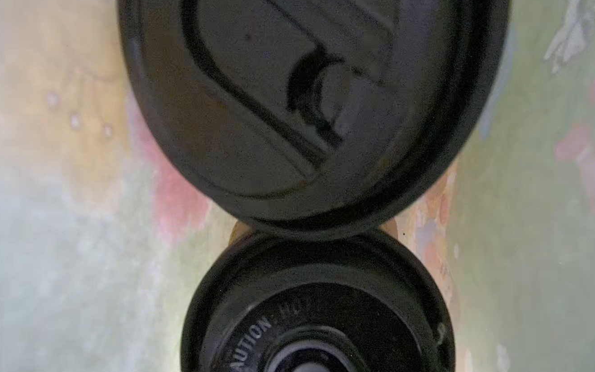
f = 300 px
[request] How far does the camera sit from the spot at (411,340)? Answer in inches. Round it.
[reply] 3in.
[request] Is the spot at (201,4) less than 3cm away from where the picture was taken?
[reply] No.
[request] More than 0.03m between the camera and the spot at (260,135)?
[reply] Yes.
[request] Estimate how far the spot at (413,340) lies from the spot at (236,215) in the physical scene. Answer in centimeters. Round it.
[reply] 6cm.
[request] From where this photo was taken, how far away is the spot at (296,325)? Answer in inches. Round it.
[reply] 3in.
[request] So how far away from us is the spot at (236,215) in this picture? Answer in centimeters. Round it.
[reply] 9cm.
